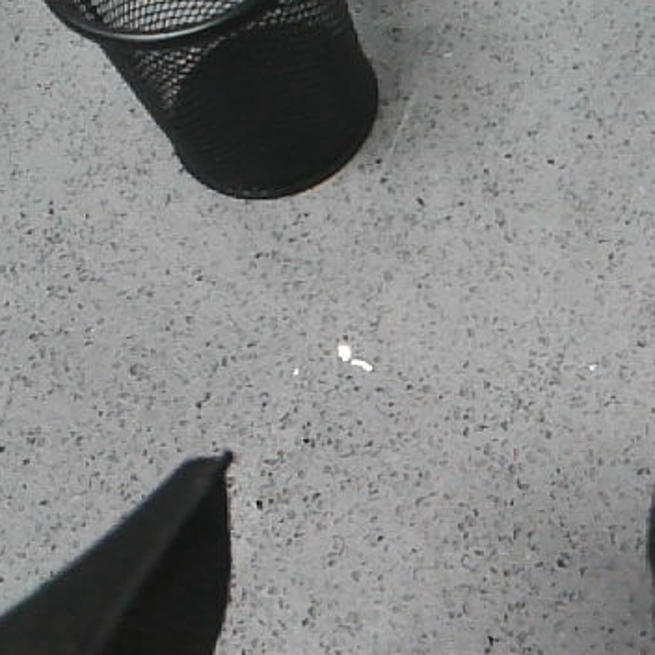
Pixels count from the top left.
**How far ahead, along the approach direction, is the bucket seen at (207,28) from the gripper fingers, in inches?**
6.4

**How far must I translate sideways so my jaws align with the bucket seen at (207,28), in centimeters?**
left: 6.4

